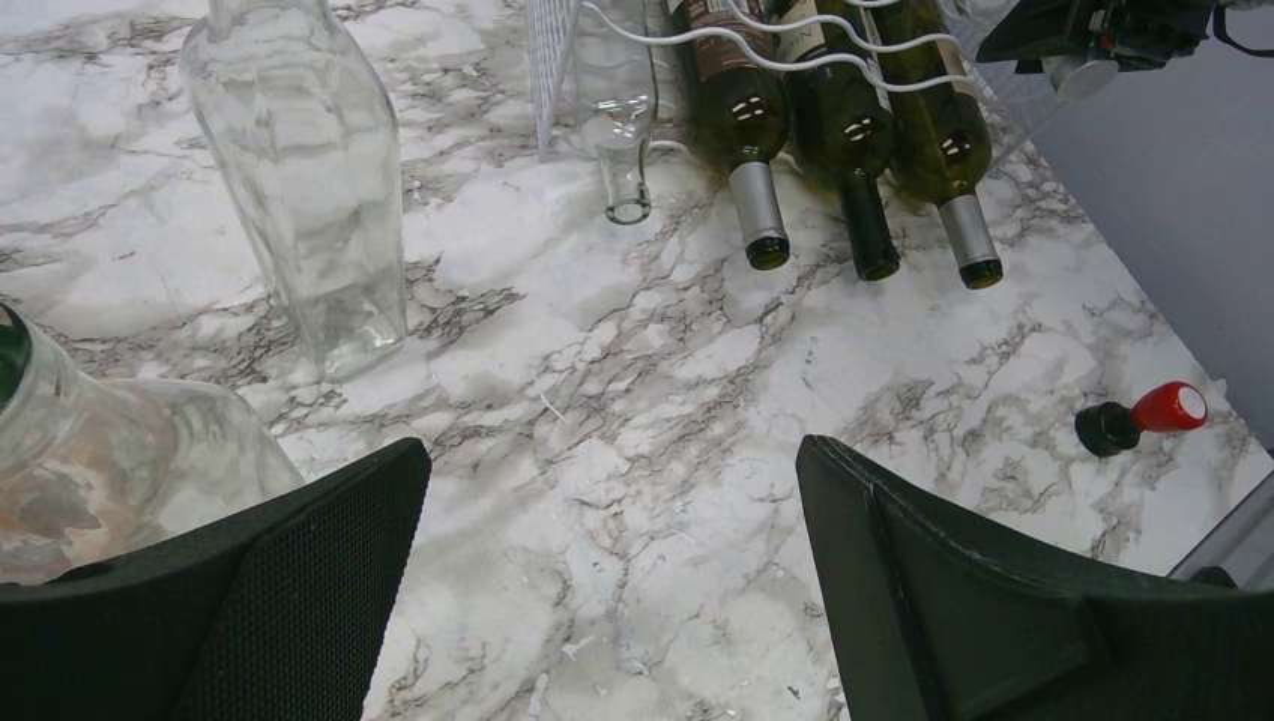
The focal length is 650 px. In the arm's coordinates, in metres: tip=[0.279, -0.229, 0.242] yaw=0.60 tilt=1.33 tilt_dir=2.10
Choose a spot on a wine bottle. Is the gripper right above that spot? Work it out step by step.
Wine bottle: at (842, 120)
Where the gripper would land: (499, 583)
Error right in the image ~ 0.207 m
Error up in the image ~ 0.316 m
Image right, in the arm's axes = (cos(yaw), sin(yaw)) = (cos(0.60), sin(0.60)) = (0.825, 0.565)
Image up, in the arm's axes = (-sin(yaw), cos(yaw)) = (-0.565, 0.825)
Move = error right * image right + error up * image up = 0.207 * (0.825, 0.565) + 0.316 * (-0.565, 0.825) = (-0.008, 0.378) m
Goal = tip + move = (0.279, -0.229) + (-0.008, 0.378) = (0.271, 0.149) m
Distance to move = sqrt((-0.008)**2 + 0.378**2) = 0.378 m
Lined up (within 0.02 m)? 0.378 >= 0.02, so no
